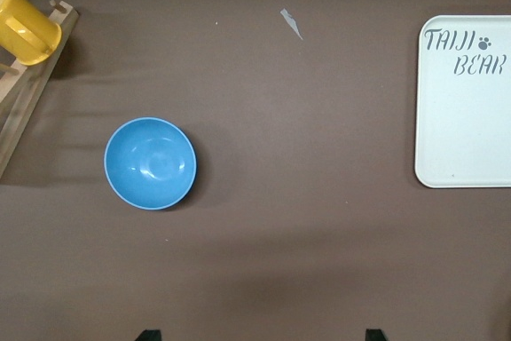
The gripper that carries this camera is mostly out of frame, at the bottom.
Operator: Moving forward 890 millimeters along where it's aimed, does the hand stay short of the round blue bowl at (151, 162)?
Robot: No
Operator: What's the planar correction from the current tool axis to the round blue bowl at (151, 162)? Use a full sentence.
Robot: The sideways and vertical offset from the gripper's axis to the round blue bowl at (151, 162) is 202 millimeters to the left and 97 millimeters up.
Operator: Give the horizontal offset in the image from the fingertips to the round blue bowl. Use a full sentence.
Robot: Taken left-right from the claw, the round blue bowl is located 202 millimeters to the left.
